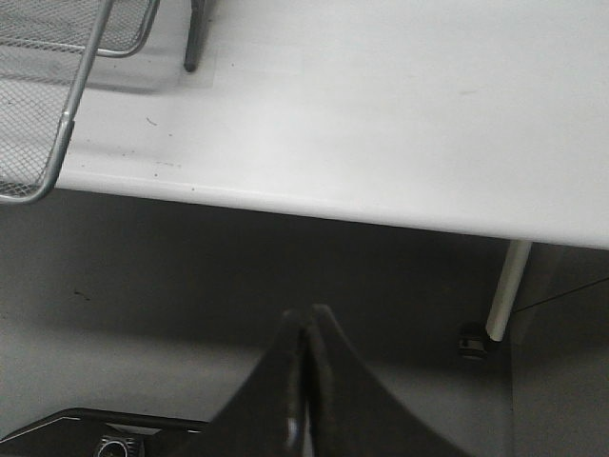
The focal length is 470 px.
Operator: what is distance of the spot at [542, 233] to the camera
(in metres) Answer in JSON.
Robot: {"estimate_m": 0.375}
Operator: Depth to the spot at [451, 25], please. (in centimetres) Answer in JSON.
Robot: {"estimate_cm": 44.1}
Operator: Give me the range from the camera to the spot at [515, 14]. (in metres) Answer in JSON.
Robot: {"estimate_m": 0.448}
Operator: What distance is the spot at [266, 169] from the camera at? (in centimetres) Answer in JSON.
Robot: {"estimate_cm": 38.2}
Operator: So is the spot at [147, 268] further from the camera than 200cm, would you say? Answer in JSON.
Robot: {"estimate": false}
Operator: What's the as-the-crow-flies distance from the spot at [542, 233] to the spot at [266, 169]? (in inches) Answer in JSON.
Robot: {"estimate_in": 8.9}
